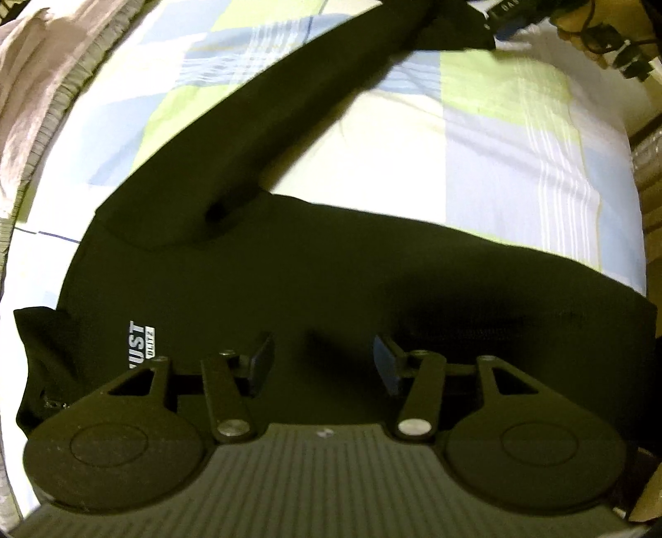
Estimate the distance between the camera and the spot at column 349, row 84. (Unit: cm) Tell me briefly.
I'd say 24.6 centimeters.

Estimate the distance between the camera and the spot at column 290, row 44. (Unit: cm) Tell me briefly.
I'd say 28.1 centimeters.

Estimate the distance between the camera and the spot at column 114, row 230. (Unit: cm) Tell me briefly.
I'd say 23.7 centimeters.

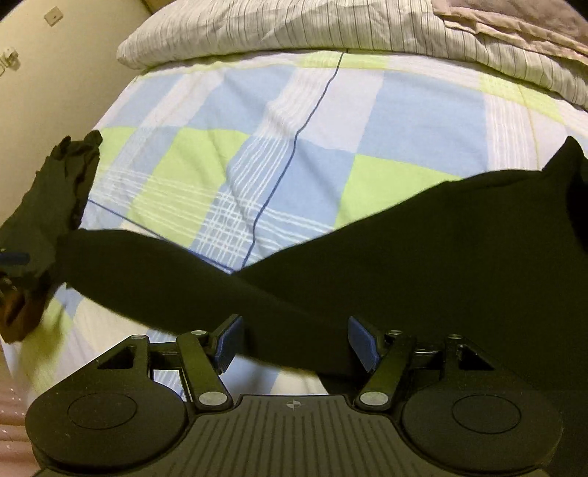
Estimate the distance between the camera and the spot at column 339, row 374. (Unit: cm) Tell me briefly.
I'd say 14.1 centimeters.

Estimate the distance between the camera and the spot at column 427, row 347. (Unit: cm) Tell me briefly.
I'd say 8.7 centimeters.

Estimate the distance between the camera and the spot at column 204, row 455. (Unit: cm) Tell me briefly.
I'd say 3.8 centimeters.

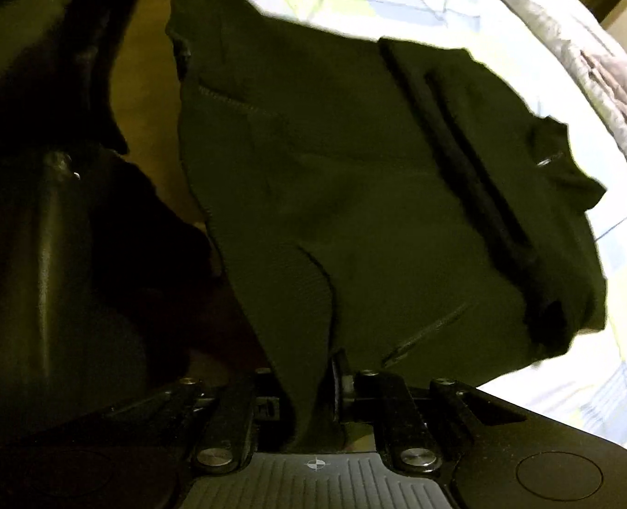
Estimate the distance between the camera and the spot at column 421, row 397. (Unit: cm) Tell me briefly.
I'd say 8.5 centimeters.

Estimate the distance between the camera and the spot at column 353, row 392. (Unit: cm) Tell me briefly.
I'd say 9.3 centimeters.

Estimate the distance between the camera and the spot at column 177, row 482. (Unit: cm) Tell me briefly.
I'd say 4.5 centimeters.

